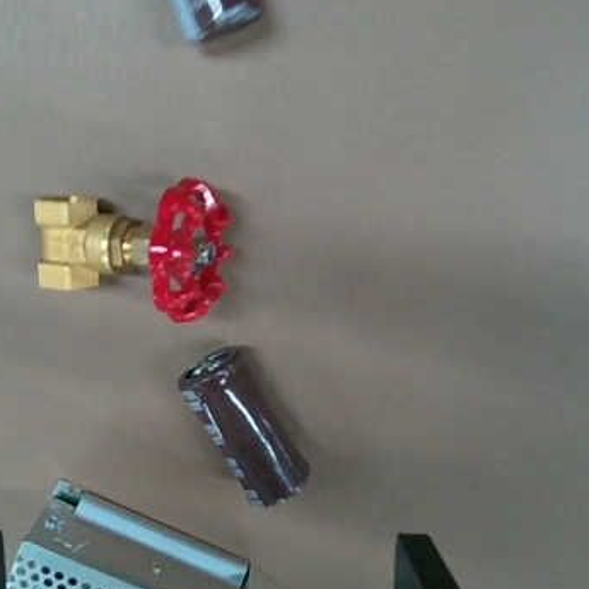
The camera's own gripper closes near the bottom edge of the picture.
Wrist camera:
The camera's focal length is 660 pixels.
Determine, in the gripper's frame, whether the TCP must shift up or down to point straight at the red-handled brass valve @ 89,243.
up
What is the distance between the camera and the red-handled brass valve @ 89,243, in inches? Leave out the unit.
9.7
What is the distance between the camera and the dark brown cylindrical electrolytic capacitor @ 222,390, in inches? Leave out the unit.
10.0
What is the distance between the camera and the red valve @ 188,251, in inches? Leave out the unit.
8.9
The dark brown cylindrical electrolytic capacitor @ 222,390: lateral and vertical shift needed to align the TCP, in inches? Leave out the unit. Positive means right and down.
(+0.1, -1.1)
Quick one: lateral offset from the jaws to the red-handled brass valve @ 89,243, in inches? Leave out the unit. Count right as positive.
-1.8
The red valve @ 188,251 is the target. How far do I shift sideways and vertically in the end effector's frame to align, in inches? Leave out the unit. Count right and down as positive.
(-0.3, -3.1)
